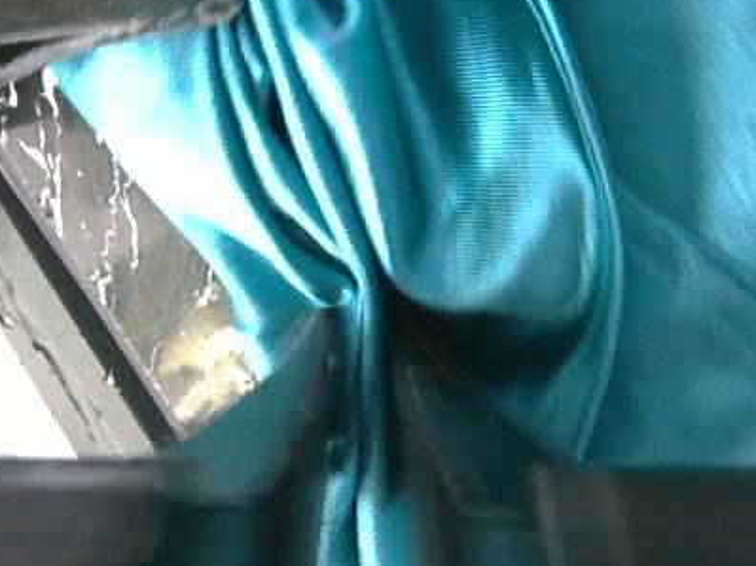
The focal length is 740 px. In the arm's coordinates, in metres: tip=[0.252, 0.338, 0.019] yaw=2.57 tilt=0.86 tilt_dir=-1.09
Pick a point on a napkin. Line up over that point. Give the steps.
Napkin: at (669, 59)
Where the gripper would land: (395, 316)
Offset right in the image ≈ 0.049 m
Offset up in the image ≈ 0.062 m
Image right, in the arm's axes = (cos(yaw), sin(yaw)) = (cos(2.57), sin(2.57)) = (-0.841, 0.541)
Image up, in the arm's axes = (-sin(yaw), cos(yaw)) = (-0.541, -0.841)
Move = offset right × image right + offset up × image up = 0.049 × (-0.841, 0.541) + 0.062 × (-0.541, -0.841) = (-0.075, -0.026) m
Goal = tip + move = (0.252, 0.338) + (-0.075, -0.026) = (0.177, 0.312) m
Distance to move = √((-0.075)² + (-0.026)²) = 0.079 m
Lined up before moving (within 0.02 m)? 0.079 ≥ 0.02, so no
